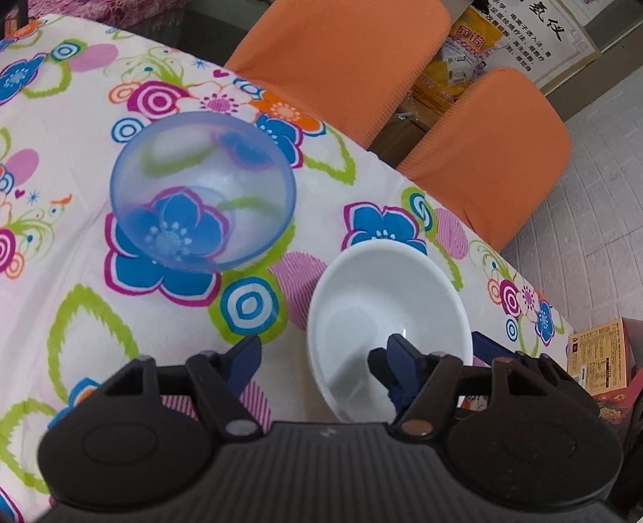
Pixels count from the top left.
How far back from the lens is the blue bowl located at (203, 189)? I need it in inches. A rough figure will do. Close to 7 inches.
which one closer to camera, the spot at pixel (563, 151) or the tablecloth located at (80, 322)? The tablecloth located at (80, 322) is nearer the lens.
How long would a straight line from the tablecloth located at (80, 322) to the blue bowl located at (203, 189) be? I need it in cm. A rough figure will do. Somewhere around 12 centimetres.
